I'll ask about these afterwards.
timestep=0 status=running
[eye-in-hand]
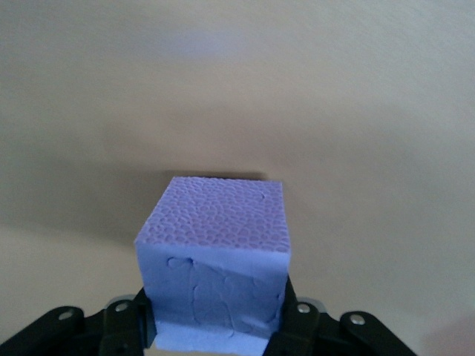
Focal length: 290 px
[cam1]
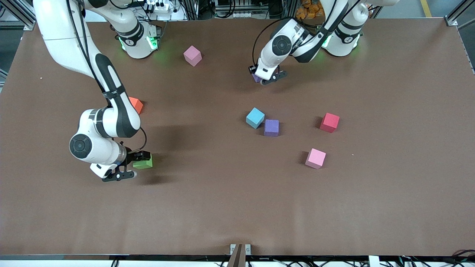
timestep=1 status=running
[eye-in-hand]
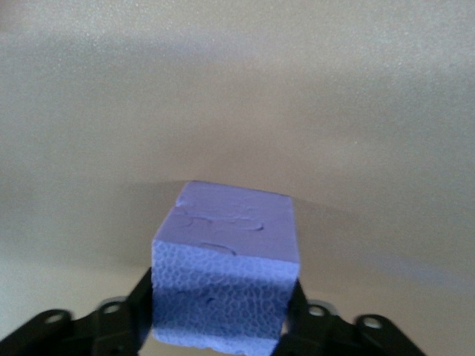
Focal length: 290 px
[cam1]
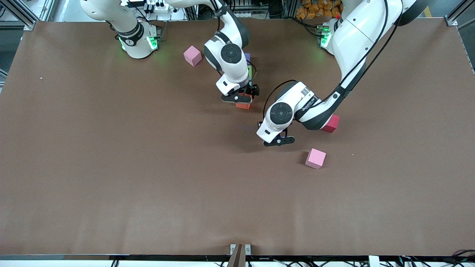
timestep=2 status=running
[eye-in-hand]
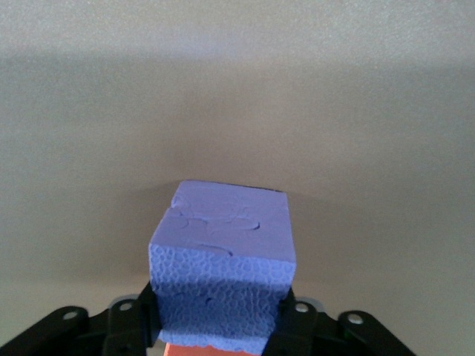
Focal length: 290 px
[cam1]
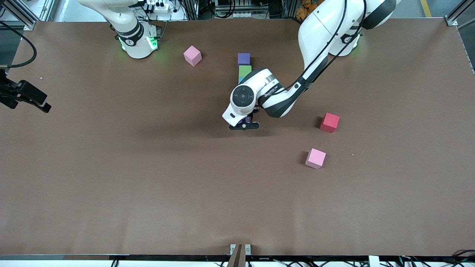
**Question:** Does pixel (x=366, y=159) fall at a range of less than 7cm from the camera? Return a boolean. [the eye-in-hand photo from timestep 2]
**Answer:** False

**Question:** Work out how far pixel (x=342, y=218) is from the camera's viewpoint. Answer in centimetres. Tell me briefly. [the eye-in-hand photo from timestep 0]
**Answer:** The estimated depth of pixel (x=342, y=218) from the camera is 18.1cm.

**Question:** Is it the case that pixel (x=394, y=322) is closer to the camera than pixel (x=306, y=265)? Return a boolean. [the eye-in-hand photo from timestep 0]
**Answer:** False

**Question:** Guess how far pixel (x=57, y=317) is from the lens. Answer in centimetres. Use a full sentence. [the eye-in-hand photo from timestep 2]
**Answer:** The distance from the camera to pixel (x=57, y=317) comes out to 10.4cm.

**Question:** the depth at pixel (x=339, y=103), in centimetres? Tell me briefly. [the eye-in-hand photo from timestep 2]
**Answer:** The scene depth at pixel (x=339, y=103) is 14.3cm.

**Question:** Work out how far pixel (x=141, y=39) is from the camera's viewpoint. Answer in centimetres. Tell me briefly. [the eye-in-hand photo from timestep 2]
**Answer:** Pixel (x=141, y=39) is at a depth of 13.2cm.

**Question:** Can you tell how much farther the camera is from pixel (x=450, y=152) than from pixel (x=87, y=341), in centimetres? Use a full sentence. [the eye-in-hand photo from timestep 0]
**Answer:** Seen from the camera, pixel (x=450, y=152) lies further off than pixel (x=87, y=341) by about 5.5cm.

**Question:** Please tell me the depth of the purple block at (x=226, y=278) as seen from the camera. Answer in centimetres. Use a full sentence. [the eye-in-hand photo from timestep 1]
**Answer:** The purple block at (x=226, y=278) has a depth from the camera of 11.3cm.

